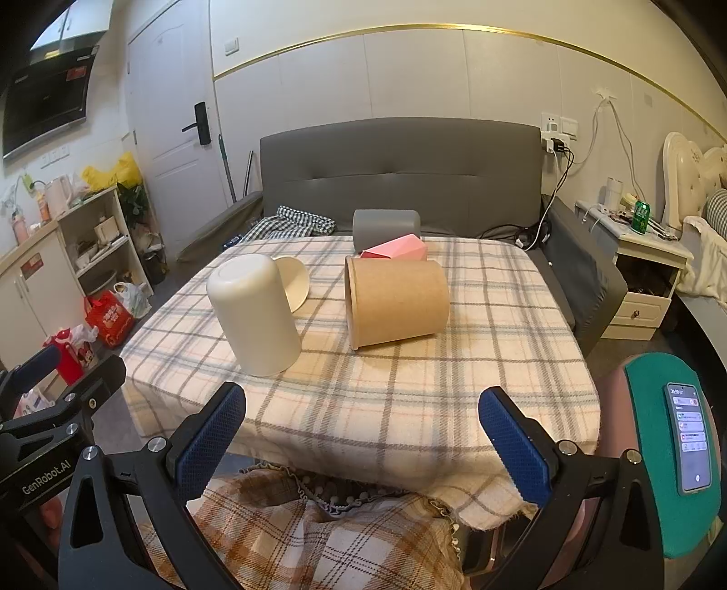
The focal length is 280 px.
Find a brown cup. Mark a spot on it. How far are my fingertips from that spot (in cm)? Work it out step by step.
Where the fingertips would meet: at (366, 381), depth ≈ 12.9 cm
Brown cup: at (395, 300), depth ≈ 23.1 cm
Forward = object depth - fingertip depth = 23.1 - 12.9 = 10.2 cm
Right of the fingertips ≈ 2.5 cm
Down from the fingertips ≈ -4.0 cm
Total distance = sqrt(forward^2 + right^2 + down^2) = sqrt(10.2^2 + 2.5^2 + (-4.0)^2) = 11.2 cm
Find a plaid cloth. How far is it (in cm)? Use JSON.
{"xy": [387, 415], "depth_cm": 20.8}
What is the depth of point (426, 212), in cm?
97.0
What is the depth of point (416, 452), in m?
0.180
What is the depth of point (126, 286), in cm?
121.3
